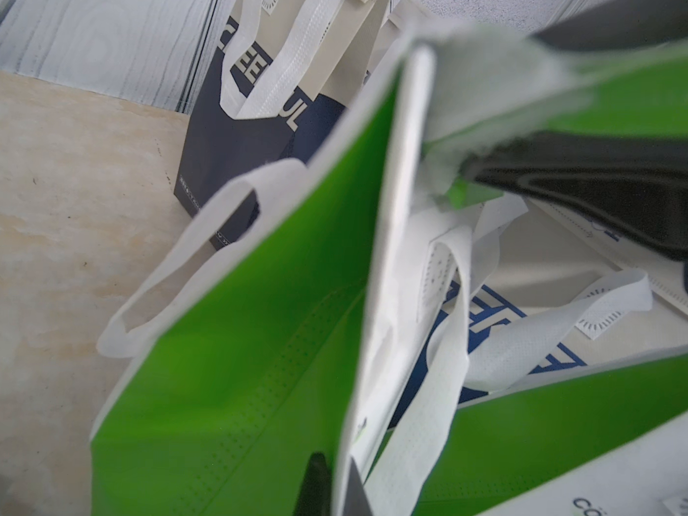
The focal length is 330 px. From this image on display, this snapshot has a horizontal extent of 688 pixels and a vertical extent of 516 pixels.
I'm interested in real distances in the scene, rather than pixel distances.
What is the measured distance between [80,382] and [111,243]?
0.122 metres

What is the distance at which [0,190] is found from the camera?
0.862ft

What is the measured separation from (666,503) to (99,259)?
14.13 inches

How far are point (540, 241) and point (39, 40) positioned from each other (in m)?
0.532

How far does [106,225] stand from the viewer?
0.293 metres

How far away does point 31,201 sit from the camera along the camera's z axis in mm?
271

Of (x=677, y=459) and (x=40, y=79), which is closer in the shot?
(x=677, y=459)

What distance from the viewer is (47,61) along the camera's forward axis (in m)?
0.375

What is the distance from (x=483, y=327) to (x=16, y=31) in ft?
1.764

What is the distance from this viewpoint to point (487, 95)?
0.064 meters

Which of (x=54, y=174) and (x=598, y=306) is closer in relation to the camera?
(x=598, y=306)

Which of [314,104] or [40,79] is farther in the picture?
[40,79]

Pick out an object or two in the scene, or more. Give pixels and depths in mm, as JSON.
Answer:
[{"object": "navy bag", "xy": [237, 132], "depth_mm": 269}]

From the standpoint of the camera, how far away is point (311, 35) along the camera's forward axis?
23.2 cm

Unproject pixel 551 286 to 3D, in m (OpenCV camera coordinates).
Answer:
(0.125, 0.017, 0.210)

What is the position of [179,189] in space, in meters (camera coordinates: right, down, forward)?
(-0.176, -0.068, 0.346)

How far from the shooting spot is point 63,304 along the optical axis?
234 millimetres

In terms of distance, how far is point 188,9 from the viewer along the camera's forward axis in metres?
0.417
